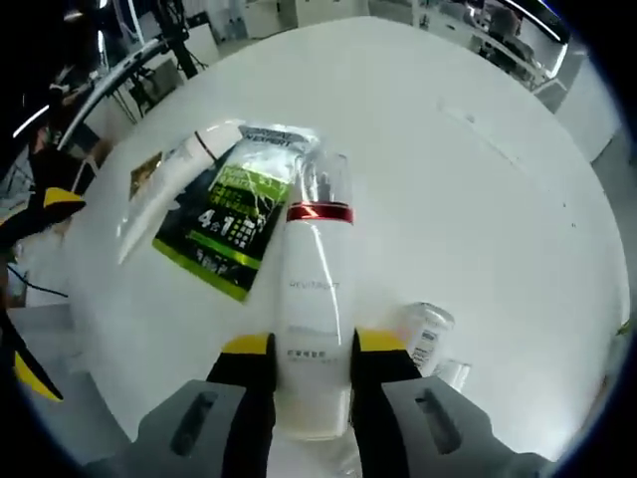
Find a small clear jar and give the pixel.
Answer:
[426, 334]

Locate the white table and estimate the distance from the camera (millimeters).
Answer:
(478, 179), 154 millimeters

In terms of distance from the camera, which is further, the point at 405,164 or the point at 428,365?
the point at 405,164

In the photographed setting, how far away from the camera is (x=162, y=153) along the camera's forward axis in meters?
0.204

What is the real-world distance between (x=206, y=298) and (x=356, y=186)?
0.144 meters

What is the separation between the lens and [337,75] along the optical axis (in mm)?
225

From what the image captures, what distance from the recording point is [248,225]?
6.10 inches

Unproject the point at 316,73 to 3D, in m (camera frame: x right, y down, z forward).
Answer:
(0.002, -0.236, 0.230)

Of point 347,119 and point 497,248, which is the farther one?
point 347,119

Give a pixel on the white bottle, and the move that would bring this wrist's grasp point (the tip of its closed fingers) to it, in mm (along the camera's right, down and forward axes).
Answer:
(315, 329), offset (-11, -14, -36)

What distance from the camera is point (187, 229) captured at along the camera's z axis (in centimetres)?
16.0

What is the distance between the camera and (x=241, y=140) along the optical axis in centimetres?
18.5

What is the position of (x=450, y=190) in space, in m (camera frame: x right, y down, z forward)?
(0.117, -0.043, 0.152)

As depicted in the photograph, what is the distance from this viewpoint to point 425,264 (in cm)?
13.5

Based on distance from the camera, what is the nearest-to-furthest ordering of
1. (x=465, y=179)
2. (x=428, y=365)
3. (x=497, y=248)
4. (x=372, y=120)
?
(x=428, y=365) → (x=497, y=248) → (x=465, y=179) → (x=372, y=120)

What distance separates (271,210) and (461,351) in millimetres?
179

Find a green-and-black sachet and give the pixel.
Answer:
(234, 224)

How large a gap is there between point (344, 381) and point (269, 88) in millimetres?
314

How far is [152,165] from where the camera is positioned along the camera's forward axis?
0.196 metres

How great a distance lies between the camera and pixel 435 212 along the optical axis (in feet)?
0.482

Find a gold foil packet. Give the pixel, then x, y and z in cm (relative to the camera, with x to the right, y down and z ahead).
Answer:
[146,171], at (-21.3, -8.7, 19.5)

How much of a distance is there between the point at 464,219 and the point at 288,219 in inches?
5.53
